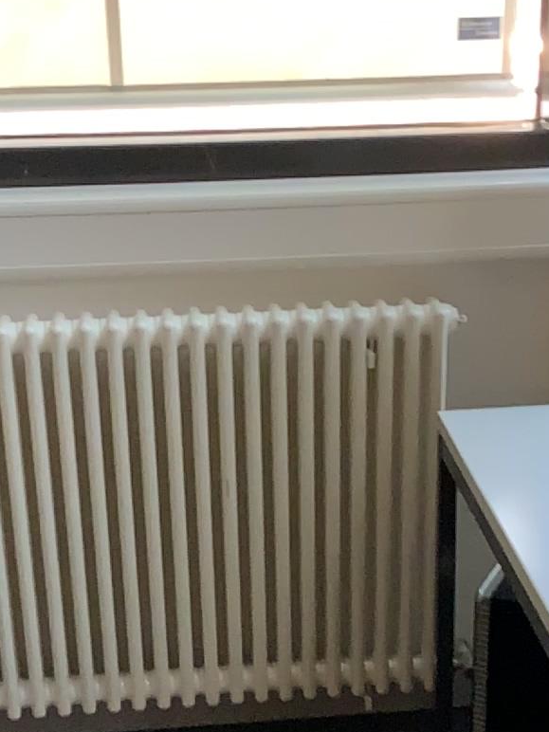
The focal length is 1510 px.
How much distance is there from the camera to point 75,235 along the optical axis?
2571 millimetres

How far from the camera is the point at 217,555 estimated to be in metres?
2.71

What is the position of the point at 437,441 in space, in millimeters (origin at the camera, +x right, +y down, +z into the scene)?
(287, 133, 2649)

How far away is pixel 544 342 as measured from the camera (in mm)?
2724

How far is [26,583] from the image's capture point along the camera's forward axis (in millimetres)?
2703

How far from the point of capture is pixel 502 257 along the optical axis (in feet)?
8.66

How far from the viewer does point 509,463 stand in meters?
2.21

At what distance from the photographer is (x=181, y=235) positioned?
2.57 metres

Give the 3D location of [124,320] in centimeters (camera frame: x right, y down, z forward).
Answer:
(-25, -8, 261)

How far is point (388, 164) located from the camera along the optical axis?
8.53 feet

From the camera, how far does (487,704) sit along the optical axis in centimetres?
261
